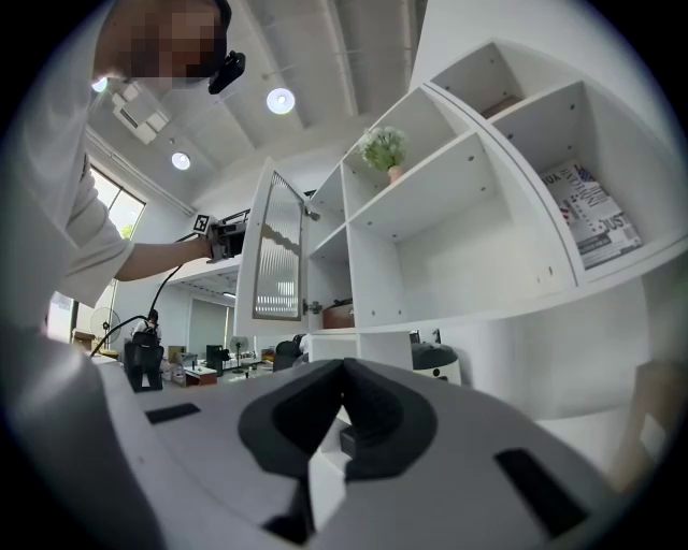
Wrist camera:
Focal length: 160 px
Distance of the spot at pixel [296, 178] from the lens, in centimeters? About 308.7 centimeters.
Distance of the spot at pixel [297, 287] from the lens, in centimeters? About 60.6 centimeters.
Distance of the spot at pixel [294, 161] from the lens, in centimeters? About 319.5 centimeters.
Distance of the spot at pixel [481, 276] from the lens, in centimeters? About 36.1 centimeters.
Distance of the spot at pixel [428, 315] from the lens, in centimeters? About 47.3 centimeters.
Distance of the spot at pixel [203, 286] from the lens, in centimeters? About 379.0 centimeters.
